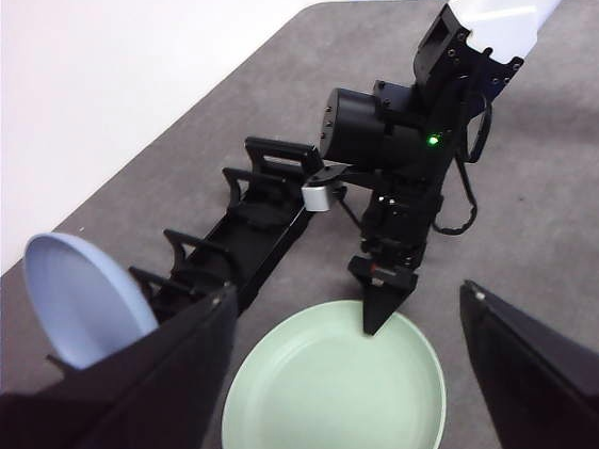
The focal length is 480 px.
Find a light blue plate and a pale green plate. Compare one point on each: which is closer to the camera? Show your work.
Light blue plate: pixel (80, 302), depth ≈ 49.7 cm
Pale green plate: pixel (321, 394), depth ≈ 45.1 cm
Depths: 45.1 < 49.7
Answer: pale green plate
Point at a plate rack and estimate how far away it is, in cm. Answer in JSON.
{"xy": [261, 222], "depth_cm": 62.5}
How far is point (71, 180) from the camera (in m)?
0.778
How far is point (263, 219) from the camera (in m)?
0.626
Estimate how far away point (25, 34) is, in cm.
68.3
